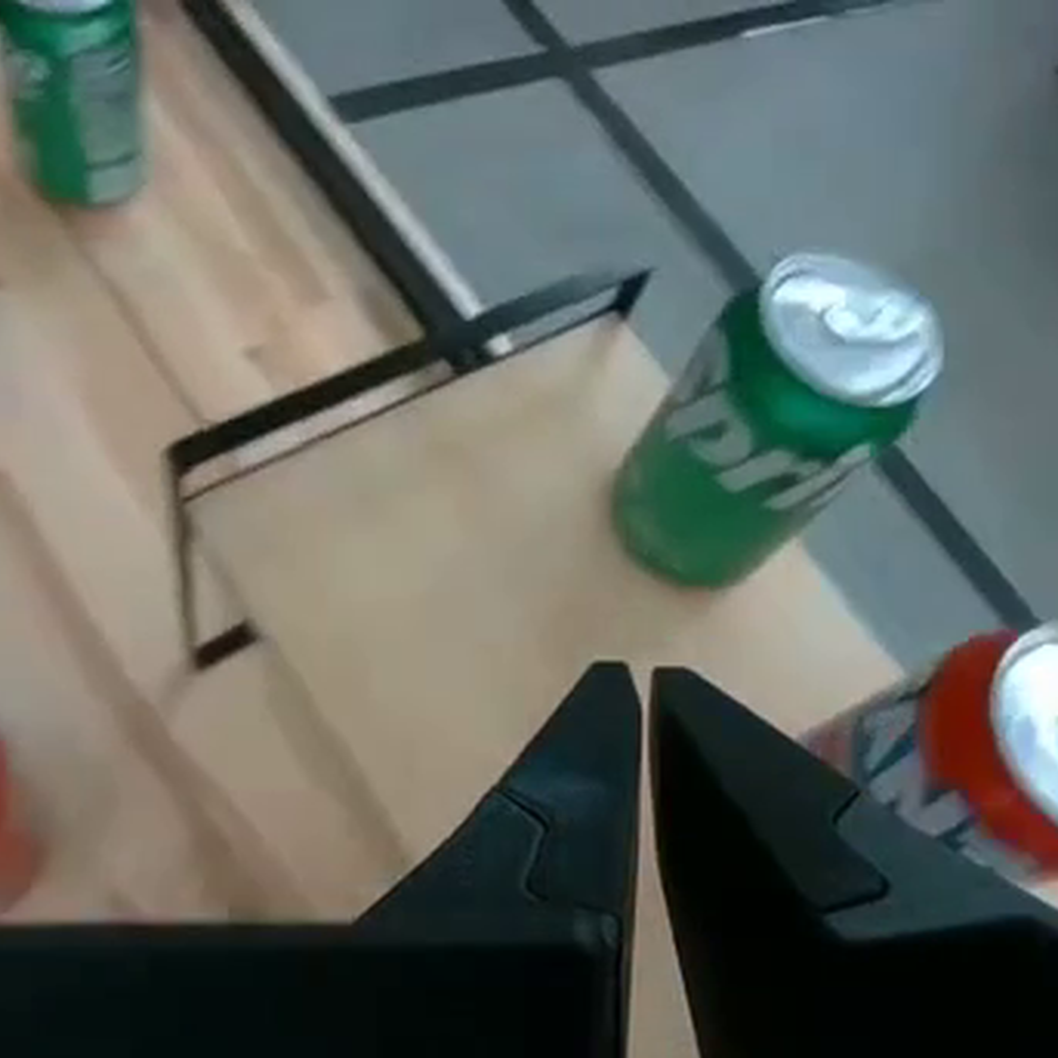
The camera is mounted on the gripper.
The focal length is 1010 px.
**Question:** To get to the green can at (815, 359), what vertical direction in the photo does the red can at (1016, 751) need to move in?
**Answer:** up

**Question:** Reply with right or left: which side of the green can at (815, 359) is the red can at (1016, 751) on in the image?
**Answer:** right

**Question:** Is the green can at (815, 359) slimmer than 40 millimetres? (yes/no)
**Answer:** no

